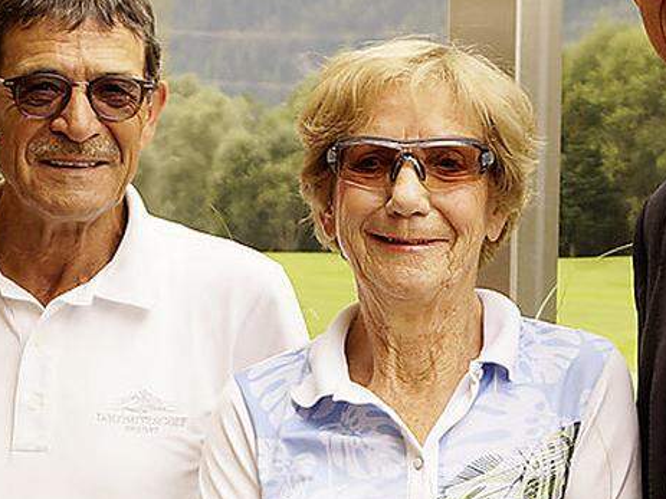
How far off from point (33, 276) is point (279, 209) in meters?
4.06

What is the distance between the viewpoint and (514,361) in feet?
7.77

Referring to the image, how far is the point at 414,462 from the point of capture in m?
2.30

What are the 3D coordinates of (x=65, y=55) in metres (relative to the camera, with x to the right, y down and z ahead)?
(-0.37, -0.27, 2.55)

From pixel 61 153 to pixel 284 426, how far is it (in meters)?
0.52

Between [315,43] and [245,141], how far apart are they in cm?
46

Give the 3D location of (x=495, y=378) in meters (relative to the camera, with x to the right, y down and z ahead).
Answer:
(0.21, 0.16, 2.37)

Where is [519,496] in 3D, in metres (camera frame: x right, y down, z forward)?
(0.23, 0.30, 2.28)

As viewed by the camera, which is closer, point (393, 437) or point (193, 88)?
point (393, 437)

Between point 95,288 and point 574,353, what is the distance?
0.69 metres

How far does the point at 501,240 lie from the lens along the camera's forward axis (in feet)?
8.16

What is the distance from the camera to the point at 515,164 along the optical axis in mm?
2411

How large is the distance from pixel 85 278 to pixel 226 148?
4.44 metres

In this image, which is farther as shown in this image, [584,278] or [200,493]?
[584,278]

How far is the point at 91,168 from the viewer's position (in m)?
2.56

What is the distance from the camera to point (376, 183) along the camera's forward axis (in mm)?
2348

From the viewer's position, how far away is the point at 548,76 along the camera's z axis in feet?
13.1

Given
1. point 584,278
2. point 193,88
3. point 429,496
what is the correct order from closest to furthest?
point 429,496 → point 584,278 → point 193,88

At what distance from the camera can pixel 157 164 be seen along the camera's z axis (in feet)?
23.6

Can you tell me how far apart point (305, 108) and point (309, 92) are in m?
0.02

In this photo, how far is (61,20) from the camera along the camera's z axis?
2555mm

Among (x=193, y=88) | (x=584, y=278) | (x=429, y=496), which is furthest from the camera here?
(x=193, y=88)
